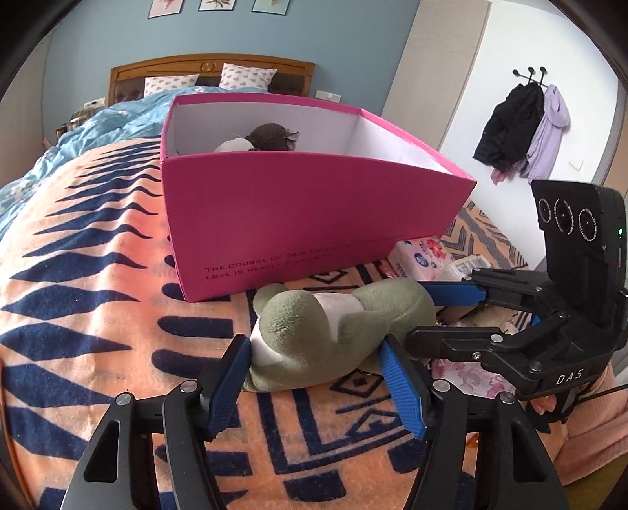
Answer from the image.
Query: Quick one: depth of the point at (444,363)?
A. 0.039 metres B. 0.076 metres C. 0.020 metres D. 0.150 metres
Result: D
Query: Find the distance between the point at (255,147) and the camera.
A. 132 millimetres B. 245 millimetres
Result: B
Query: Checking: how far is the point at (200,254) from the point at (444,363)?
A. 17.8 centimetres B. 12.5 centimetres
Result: A
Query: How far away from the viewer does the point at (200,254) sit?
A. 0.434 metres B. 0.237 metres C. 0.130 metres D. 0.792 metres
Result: C
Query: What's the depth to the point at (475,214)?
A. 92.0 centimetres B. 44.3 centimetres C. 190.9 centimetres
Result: B
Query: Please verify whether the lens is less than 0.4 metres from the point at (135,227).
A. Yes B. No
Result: A
